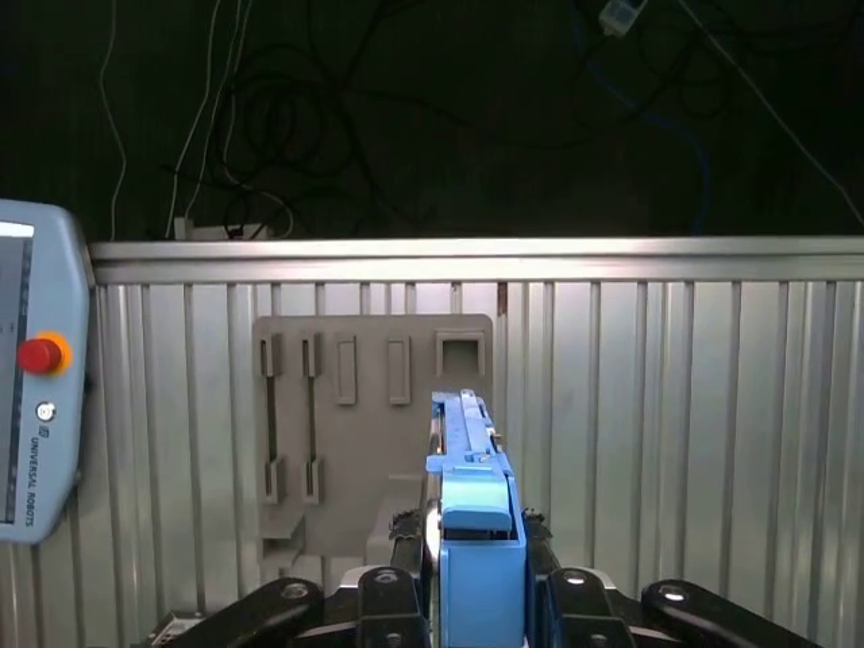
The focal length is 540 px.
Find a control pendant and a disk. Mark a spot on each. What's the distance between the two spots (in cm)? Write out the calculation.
Control pendant: pixel (34, 405), depth ≈ 44.8 cm
Disk: pixel (466, 436), depth ≈ 18.8 cm
Gap across the image ≈ 35.0 cm
Depth gap = 44.8 − 18.8 = 26.0 cm
Straight-line distance = √(gap across the image² + depth gap²) = √(35.0² + 26.0²) = 43.6 cm
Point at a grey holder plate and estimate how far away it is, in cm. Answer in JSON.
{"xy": [358, 405], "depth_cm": 46.4}
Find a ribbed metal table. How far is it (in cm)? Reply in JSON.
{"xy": [674, 405], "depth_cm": 46.2}
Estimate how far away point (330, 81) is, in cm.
126.6
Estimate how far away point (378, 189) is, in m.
1.281
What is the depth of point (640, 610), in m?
0.105
